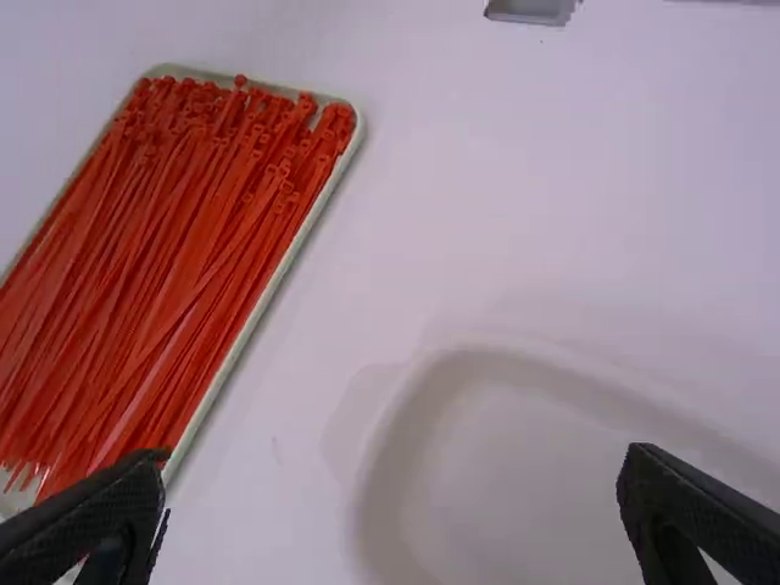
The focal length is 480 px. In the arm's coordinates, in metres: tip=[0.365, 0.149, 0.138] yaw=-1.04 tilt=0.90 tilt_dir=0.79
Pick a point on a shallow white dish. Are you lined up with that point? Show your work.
Shallow white dish: pixel (524, 463)
Where the gripper would land if lowered vertically: (496, 491)
Offset right in the image ≈ 0.015 m
Offset up in the image ≈ 0.012 m
Image right, in the arm's axes = (cos(yaw), sin(yaw)) = (cos(-1.04), sin(-1.04)) = (0.506, -0.862)
Image up, in the arm's axes = (-sin(yaw), cos(yaw)) = (0.862, 0.506)
Move = offset right × image right + offset up × image up = 0.015 × (0.506, -0.862) + 0.012 × (0.862, 0.506) = (0.018, -0.007) m
Target = tip + move = (0.365, 0.149) + (0.018, -0.007) = (0.383, 0.142) m
Length of the move = √(0.018² + (-0.007)²) = 0.019 m
Lined up (within 0.02 m)? 0.019 < 0.02, so yes
